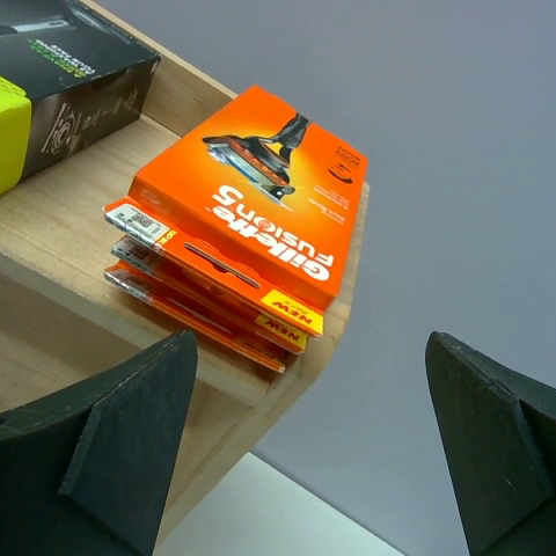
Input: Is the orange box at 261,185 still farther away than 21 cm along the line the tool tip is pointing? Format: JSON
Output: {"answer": false}
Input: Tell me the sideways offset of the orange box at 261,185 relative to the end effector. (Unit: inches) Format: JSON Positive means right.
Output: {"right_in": -0.9}
